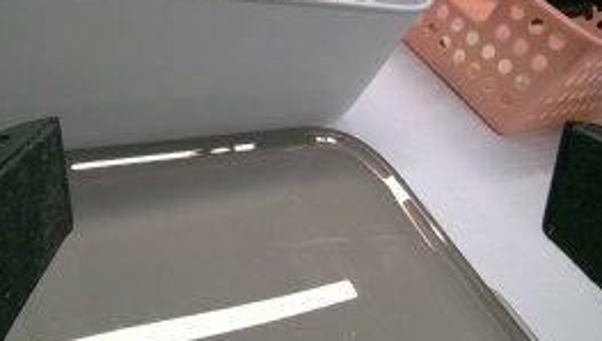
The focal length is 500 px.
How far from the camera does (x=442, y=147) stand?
0.300 m

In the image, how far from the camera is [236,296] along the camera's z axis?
166 mm

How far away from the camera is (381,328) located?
185mm

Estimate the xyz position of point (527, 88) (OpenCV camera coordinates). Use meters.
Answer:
(0.141, -0.052, 0.320)

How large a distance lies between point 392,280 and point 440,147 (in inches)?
4.66

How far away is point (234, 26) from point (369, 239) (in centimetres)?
10.6

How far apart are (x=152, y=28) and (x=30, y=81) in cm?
3.9

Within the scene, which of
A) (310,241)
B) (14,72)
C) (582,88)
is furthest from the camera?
(582,88)

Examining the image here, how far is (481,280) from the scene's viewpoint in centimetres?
22.5

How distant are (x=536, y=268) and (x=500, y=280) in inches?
1.22

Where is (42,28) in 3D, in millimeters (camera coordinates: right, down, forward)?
(-69, -38, 124)

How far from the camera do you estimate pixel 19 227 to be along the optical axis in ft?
0.240

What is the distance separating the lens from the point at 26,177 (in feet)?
0.244

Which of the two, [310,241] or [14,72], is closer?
[14,72]

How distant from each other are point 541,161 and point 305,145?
0.631 feet

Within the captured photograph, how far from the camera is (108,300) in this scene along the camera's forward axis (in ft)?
0.472

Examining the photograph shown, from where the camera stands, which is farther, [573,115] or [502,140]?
[573,115]

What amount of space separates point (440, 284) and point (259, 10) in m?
0.134

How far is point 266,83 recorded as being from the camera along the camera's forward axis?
0.646 ft

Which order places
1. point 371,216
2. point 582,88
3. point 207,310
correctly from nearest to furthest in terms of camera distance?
point 207,310
point 371,216
point 582,88

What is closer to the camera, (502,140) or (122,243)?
(122,243)

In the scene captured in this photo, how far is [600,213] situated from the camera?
3.48 inches

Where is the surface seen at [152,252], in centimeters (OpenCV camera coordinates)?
(-4.9, 2.7, 16.1)
